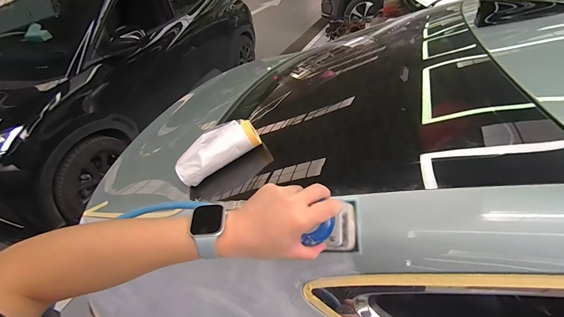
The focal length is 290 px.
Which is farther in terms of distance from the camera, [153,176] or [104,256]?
[153,176]

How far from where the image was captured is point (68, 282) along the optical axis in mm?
304

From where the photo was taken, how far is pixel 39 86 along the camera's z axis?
161.9 cm

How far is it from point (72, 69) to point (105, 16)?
1.774 feet

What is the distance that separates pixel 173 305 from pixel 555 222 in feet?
2.018

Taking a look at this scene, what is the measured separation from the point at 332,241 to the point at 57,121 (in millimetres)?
2328

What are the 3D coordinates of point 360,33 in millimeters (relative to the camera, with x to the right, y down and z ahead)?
(380, -607, 1392)

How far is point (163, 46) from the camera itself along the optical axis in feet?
7.778

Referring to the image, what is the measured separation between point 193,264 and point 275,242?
286mm

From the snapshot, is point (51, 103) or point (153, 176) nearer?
point (153, 176)

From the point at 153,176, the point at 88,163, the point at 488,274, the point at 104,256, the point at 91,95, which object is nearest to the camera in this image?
the point at 104,256

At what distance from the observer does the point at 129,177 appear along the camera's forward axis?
0.916 metres

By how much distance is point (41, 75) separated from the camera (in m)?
1.709

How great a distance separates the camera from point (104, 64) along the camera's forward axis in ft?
6.435

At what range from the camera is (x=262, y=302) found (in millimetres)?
485

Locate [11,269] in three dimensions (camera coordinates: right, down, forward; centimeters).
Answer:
(-26.5, 10.9, 28.2)

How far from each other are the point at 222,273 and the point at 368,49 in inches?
49.98

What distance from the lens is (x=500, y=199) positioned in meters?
0.368

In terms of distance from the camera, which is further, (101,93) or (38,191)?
(101,93)

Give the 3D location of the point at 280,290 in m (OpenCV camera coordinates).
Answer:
(-0.002, 0.217, 0.472)

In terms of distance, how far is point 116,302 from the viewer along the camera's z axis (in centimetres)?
58.1

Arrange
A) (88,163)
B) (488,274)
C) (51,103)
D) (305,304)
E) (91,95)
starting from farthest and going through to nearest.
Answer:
(91,95) > (88,163) > (51,103) > (305,304) > (488,274)

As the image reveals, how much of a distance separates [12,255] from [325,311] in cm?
39.9
